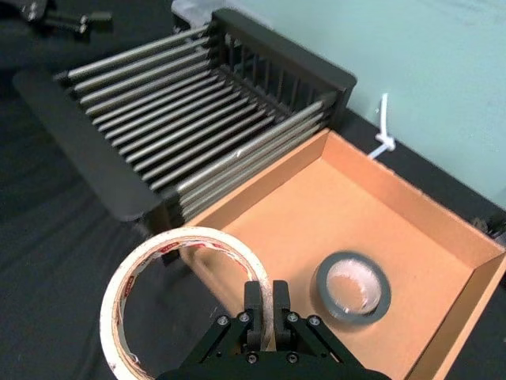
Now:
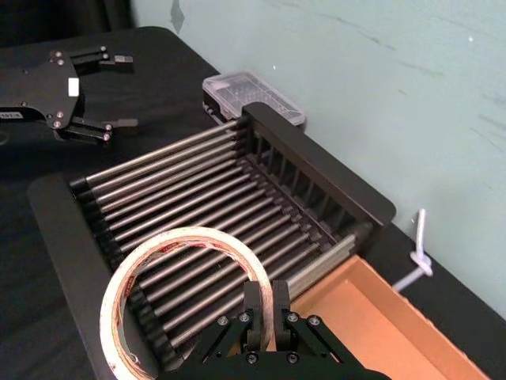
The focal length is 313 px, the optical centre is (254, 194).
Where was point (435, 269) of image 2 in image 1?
[397, 147]
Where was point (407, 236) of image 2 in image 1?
[373, 125]
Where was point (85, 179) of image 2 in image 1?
[67, 74]
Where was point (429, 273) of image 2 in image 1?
[392, 148]
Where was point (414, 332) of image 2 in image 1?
[379, 188]
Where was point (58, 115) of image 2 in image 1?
[33, 7]
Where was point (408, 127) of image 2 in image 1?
[365, 12]
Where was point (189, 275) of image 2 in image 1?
[176, 160]
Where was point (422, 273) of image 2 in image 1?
[386, 149]
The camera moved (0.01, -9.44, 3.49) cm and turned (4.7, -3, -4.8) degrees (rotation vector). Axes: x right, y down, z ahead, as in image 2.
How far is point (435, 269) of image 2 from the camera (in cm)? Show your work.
Same point in image 1: (397, 147)
Lens distortion: small
Corrected for the turn = (397, 147) rotated by (-4.7, 3, 4.8) degrees = (419, 185)
Disparity in y = 185 − 269 = -84 px
Pixels from centre = 185 − 194 = -9 px
Depth = (focal length × move down − pixels from centre × move ahead) ÷ disparity = (313 × (-9.44) − (-9) × 3.49) ÷ (-84) = (-2954.72 − (-31.41)) ÷ (-84) = -2923.31 ÷ (-84) = 34.8 cm
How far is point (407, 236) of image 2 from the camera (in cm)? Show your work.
Same point in image 1: (373, 125)
Lens distortion: small
Corrected for the turn = (373, 125) rotated by (-4.7, 3, 4.8) degrees = (395, 161)
Disparity in y = 161 − 236 = -75 px
Pixels from centre = 161 − 194 = -33 px
Depth = (focal length × move down − pixels from centre × move ahead) ÷ disparity = (313 × (-9.44) − (-33) × 3.49) ÷ (-75) = (-2954.72 − (-115.17)) ÷ (-75) = -2839.55 ÷ (-75) = 37.9 cm
